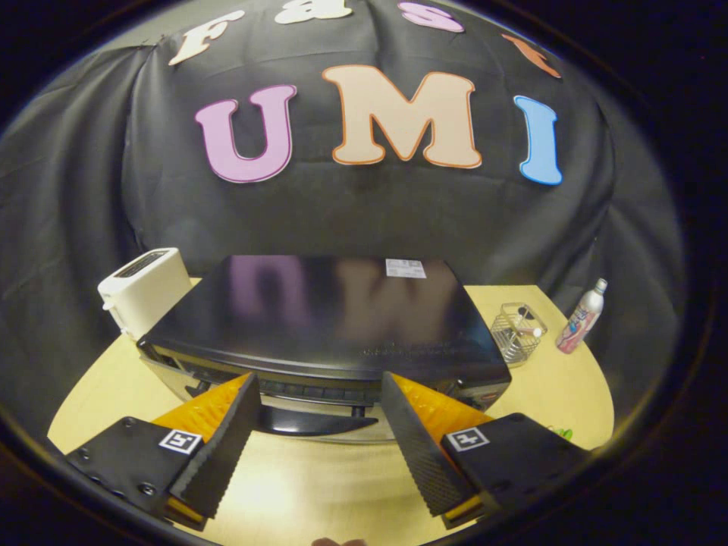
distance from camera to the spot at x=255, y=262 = 325 mm
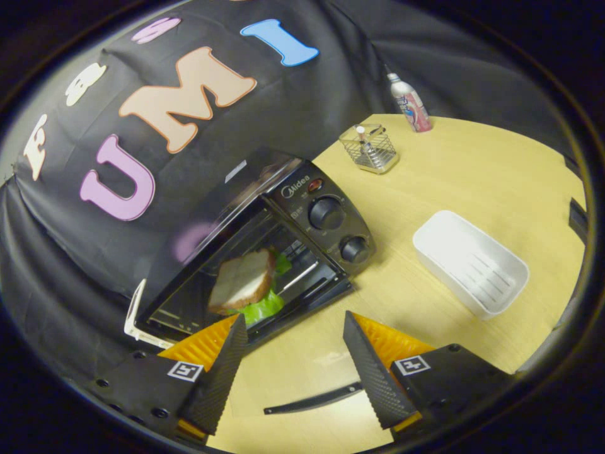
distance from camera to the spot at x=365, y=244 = 221 mm
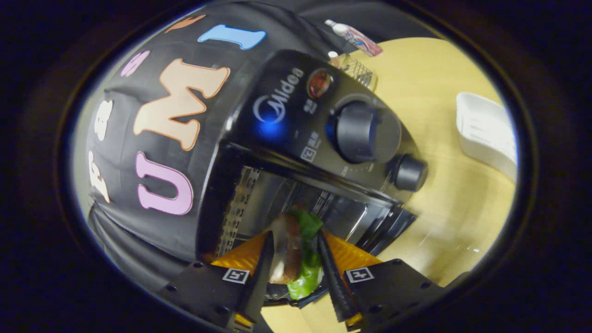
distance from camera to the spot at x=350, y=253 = 86 mm
